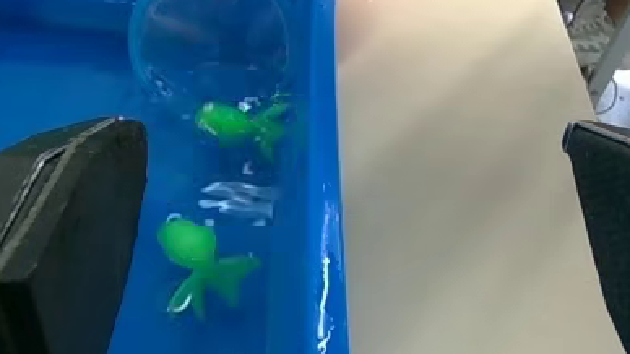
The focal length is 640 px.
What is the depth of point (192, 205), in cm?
25.2
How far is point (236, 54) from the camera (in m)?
0.304
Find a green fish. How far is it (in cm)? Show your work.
Pixel: (187, 242)
Endpoints: (169, 312), (215, 237)
Span in the image = sqrt((215 - 169)^2 + (312 - 237)^2) = 88 px
True span: about 3.0 cm
Depth = focal length * true span / span in the image = 640 * 3.0 / 88 = 21.8 cm
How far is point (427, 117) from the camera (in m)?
0.347
